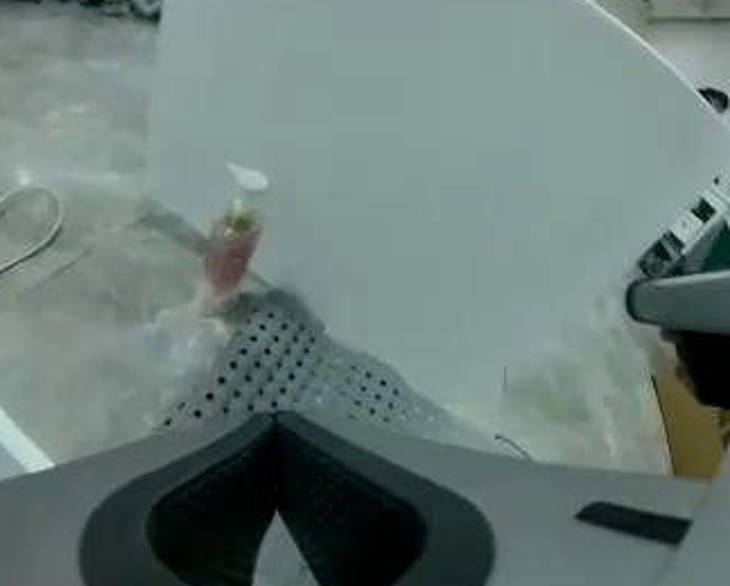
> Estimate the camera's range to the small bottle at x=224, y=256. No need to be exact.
41 centimetres
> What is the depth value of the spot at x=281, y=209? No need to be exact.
49 centimetres
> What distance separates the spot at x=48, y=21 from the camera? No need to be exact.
83 centimetres
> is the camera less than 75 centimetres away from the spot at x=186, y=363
yep
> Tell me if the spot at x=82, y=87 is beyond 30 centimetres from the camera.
yep
